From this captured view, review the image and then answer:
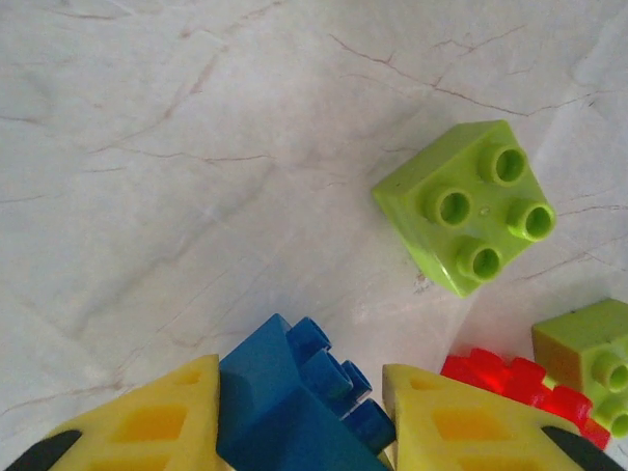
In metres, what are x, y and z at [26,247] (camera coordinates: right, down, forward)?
(-0.067, 0.003, 0.093)

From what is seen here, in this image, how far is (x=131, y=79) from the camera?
0.298 ft

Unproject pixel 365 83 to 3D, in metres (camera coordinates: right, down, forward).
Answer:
(0.013, -0.039, 0.104)

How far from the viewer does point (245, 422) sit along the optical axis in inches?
2.84

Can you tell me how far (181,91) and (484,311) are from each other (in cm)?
10.7

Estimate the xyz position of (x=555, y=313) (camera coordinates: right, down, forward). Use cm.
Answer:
(7.9, 2.6, 13.4)

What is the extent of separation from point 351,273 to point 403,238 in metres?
0.02

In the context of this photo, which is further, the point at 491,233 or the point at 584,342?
the point at 584,342

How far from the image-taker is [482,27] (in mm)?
108

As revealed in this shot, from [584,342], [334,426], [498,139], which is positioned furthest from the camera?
[584,342]

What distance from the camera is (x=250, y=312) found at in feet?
0.36

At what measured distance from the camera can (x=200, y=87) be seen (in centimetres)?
9.5

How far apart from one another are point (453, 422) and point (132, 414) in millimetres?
55

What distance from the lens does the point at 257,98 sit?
0.322ft

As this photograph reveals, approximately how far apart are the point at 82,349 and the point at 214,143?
0.06m

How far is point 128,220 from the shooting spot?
0.10 meters

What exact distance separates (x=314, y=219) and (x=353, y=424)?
0.167ft

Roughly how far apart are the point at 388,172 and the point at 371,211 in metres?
0.01

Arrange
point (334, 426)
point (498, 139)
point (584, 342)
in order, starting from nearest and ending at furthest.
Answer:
point (334, 426) → point (498, 139) → point (584, 342)

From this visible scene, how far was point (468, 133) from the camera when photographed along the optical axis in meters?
0.10

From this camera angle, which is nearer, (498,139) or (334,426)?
(334,426)

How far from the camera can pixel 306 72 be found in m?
0.10

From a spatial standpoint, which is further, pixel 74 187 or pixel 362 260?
pixel 362 260
